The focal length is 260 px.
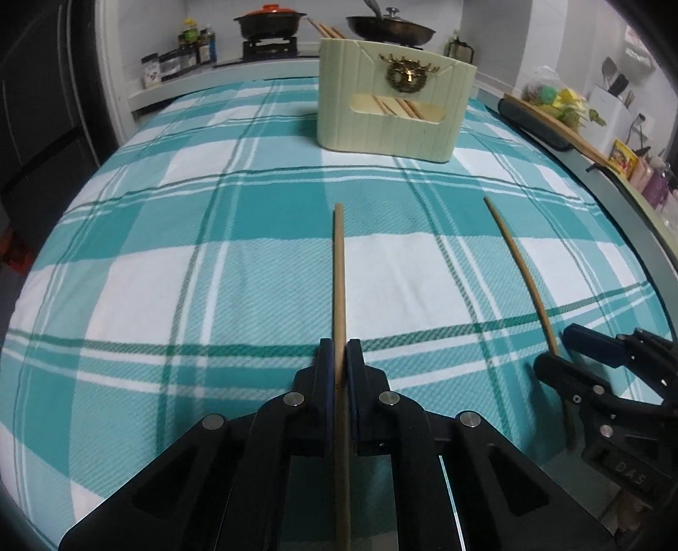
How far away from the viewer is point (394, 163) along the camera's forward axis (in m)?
0.243

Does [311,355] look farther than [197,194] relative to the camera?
No

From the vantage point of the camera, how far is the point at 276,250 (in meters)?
0.162

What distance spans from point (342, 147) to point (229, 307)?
0.658 ft

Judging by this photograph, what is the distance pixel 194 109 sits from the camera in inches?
14.93

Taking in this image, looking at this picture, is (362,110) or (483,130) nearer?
(362,110)

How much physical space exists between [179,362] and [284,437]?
0.273 ft

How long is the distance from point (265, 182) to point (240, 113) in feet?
0.776

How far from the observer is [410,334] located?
0.132 meters

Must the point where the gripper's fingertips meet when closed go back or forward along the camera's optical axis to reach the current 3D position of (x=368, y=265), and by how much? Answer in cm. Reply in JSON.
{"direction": "forward", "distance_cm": 2.9}

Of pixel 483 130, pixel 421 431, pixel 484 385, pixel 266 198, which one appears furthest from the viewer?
pixel 483 130

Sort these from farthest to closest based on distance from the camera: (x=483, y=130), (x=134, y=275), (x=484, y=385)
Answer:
(x=483, y=130)
(x=134, y=275)
(x=484, y=385)

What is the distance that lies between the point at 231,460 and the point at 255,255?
0.122m

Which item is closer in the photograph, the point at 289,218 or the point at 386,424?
the point at 386,424

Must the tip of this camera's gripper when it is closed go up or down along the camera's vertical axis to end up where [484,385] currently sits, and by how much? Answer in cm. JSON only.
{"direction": "down", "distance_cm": 2.1}

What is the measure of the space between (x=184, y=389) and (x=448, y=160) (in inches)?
12.56

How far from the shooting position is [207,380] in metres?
0.110

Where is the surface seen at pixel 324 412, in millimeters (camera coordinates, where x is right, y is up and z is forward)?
(-4, -42, 76)

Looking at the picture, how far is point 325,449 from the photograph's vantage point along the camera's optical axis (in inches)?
2.65

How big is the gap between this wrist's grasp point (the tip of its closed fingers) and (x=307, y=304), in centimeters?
2.8

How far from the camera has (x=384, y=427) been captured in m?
0.071

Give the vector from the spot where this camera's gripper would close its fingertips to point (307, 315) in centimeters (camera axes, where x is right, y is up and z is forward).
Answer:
(-1.5, 1.6, 0.5)

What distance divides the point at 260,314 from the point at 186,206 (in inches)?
5.07

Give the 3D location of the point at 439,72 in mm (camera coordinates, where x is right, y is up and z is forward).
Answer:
(96, 194, 173)

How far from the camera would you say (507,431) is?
0.320ft

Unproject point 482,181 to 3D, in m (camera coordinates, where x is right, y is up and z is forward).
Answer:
(0.163, 0.111, 0.244)

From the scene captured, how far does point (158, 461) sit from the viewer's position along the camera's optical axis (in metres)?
0.045
